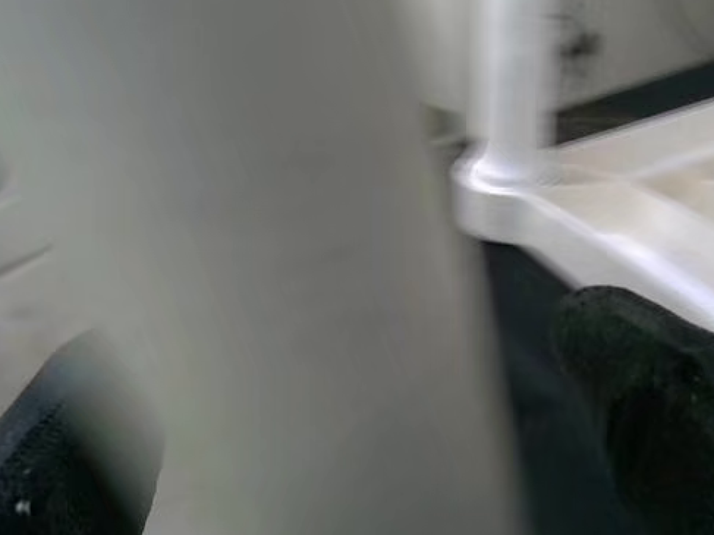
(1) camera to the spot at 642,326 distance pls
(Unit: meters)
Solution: 0.083
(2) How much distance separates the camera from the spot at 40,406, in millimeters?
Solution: 71
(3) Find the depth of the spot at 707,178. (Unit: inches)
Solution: 13.6
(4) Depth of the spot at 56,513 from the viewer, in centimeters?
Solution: 6.7
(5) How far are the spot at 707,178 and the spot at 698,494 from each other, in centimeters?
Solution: 32.7
